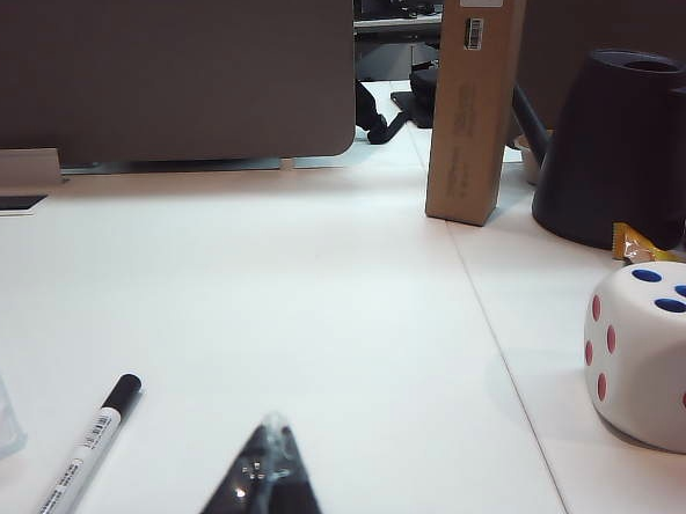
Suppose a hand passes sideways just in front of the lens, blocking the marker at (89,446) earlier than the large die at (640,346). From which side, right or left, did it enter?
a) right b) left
b)
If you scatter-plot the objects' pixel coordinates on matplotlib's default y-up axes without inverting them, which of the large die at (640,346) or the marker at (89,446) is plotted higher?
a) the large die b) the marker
b)
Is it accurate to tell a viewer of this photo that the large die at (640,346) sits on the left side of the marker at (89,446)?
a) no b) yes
a)
